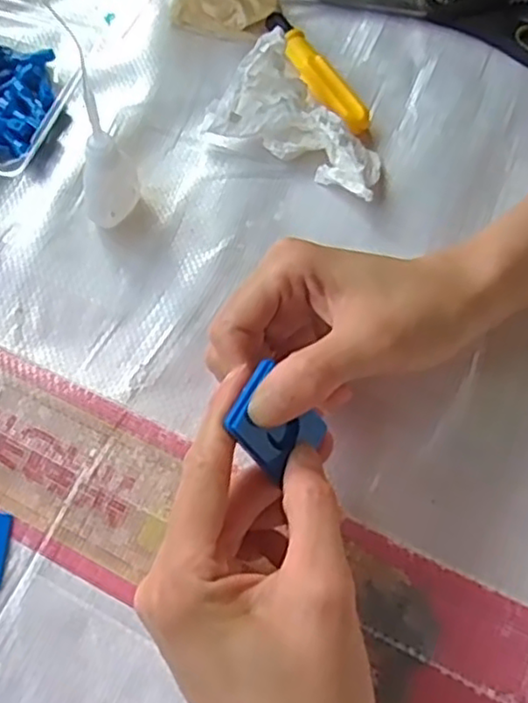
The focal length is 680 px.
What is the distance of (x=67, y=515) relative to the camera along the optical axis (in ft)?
1.05

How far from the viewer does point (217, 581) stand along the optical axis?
24.6 cm

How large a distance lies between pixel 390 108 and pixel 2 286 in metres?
0.25

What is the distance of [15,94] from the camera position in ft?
1.29

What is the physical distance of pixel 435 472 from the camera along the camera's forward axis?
0.34 m

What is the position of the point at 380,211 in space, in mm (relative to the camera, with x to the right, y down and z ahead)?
(64, -79, 381)

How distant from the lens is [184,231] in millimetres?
378

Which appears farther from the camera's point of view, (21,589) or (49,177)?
(49,177)

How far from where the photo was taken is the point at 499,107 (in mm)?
412

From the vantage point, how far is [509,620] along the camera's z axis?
0.31 metres

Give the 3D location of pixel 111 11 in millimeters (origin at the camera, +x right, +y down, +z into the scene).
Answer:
(-102, -230, 429)

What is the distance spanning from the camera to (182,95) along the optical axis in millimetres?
410

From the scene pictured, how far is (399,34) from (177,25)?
0.14m

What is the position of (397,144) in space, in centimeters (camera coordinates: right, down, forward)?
(7.8, -12.2, 39.9)

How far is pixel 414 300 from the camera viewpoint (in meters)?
0.29

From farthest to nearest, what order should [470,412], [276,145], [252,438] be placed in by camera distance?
1. [276,145]
2. [470,412]
3. [252,438]

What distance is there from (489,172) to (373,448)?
0.580 feet

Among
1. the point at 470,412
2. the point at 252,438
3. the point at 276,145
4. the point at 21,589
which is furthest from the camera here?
the point at 276,145

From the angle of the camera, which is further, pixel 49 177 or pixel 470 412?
pixel 49 177

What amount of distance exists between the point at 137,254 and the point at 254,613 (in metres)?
0.20

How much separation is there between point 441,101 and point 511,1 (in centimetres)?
9.8

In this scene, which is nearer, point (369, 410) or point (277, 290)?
point (277, 290)
